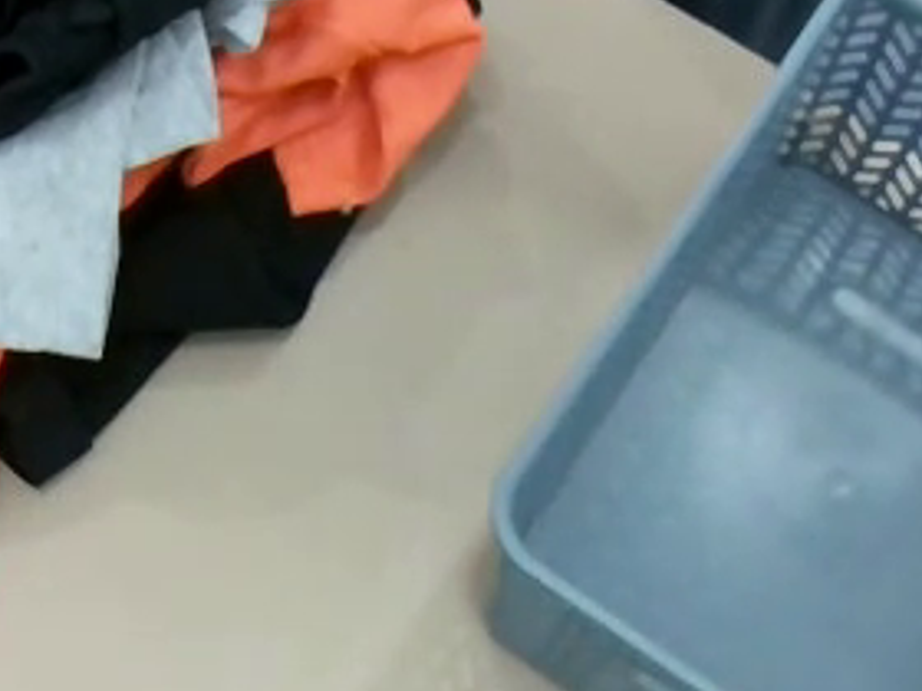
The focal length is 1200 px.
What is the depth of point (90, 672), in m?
0.452
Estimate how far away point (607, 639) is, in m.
0.361
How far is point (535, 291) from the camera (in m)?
0.522
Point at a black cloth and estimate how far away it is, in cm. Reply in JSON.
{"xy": [218, 258], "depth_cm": 48.5}
